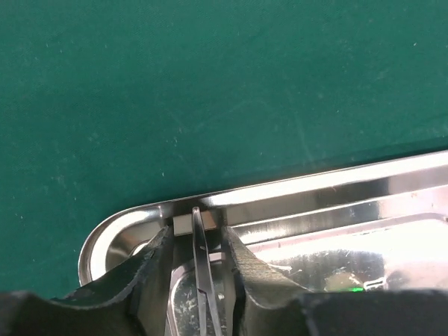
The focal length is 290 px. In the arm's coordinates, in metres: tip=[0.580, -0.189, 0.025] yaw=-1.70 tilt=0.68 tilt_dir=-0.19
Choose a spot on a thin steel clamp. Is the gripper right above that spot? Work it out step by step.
Thin steel clamp: at (203, 288)
Where the gripper would land: (197, 229)
Gap right in the picture: about 0.003 m
Gap up in the picture: about -0.033 m
Picture right, in the arm's axes = (cos(yaw), sin(yaw)) = (cos(-1.70), sin(-1.70)) = (-0.129, -0.992)
Picture up, in the arm's axes = (-sin(yaw), cos(yaw)) = (0.992, -0.129)
Move = gap right * picture right + gap up * picture up = 0.003 * (-0.129, -0.992) + (-0.033) * (0.992, -0.129) = (-0.033, 0.001) m
New position = tip + move = (0.580, -0.189) + (-0.033, 0.001) = (0.547, -0.188) m
Length of the move = sqrt((-0.033)^2 + 0.001^2) = 0.033 m
Lined up (within 0.02 m)? 0.033 >= 0.02, so no
